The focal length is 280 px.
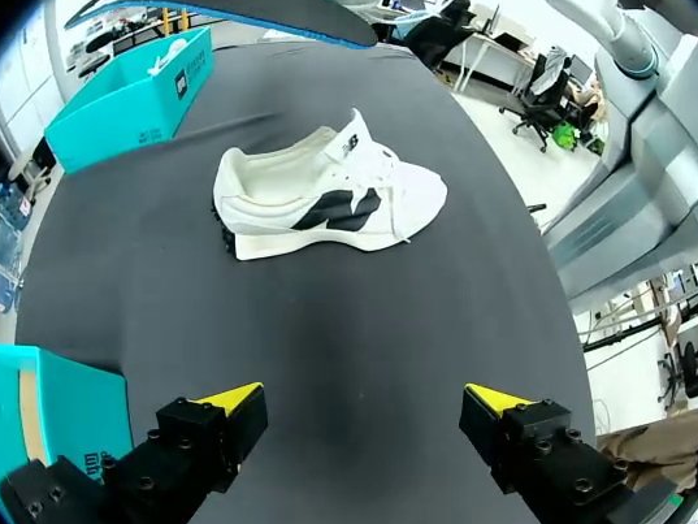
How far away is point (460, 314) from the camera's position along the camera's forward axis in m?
0.317

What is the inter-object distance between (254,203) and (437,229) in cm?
25.1

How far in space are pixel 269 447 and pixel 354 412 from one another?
3.72 inches

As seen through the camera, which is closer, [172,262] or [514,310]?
[172,262]

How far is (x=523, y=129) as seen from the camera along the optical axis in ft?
7.802

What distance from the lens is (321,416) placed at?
0.240 metres

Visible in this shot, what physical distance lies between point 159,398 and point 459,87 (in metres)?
3.439

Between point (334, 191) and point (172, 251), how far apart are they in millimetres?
218

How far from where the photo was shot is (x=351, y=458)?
0.223 m

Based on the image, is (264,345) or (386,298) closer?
(264,345)

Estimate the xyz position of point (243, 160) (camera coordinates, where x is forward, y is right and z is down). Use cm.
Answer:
(24.9, -10.6, -10.3)

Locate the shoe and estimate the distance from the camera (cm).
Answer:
[328, 199], 26.6 cm

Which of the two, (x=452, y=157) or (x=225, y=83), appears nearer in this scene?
(x=452, y=157)

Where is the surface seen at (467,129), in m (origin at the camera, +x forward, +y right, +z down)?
(0.546, 0.268, -0.316)

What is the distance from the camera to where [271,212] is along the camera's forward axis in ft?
0.839

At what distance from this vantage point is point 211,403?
69 millimetres

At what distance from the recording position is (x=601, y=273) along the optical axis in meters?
0.508

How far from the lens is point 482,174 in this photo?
46.4cm
